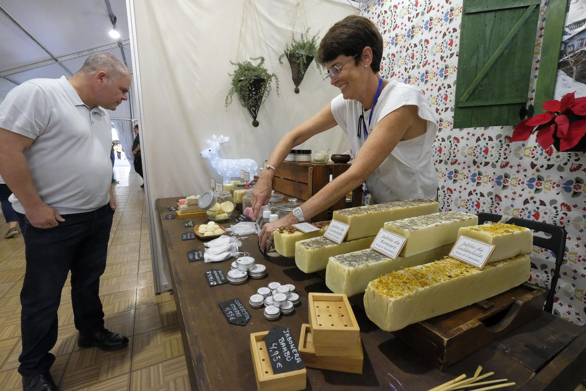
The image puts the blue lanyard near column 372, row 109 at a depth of 3.6ft.
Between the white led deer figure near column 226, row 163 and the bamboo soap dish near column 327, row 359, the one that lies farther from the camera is the white led deer figure.
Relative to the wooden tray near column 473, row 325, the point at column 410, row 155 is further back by 1.7ft.
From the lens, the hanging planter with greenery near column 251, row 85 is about 6.6ft away.
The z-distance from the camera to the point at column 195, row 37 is 6.3ft.
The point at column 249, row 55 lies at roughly 6.9ft from the camera.
